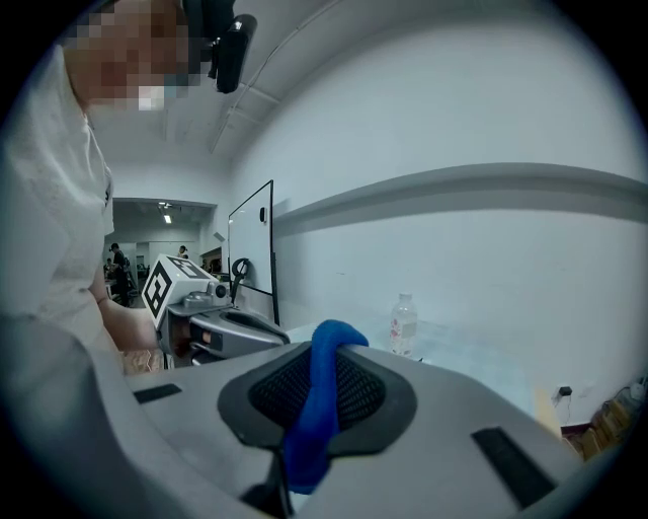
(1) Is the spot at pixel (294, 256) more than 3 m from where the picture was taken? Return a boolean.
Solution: False
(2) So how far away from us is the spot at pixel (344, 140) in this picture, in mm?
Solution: ~804 mm.
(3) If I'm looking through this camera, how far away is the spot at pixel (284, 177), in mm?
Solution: ~1219 mm.
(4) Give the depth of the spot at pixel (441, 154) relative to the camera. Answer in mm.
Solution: ~486 mm.
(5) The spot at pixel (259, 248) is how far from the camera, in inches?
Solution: ~46.8 in.
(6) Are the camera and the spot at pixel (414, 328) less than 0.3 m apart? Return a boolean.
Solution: False
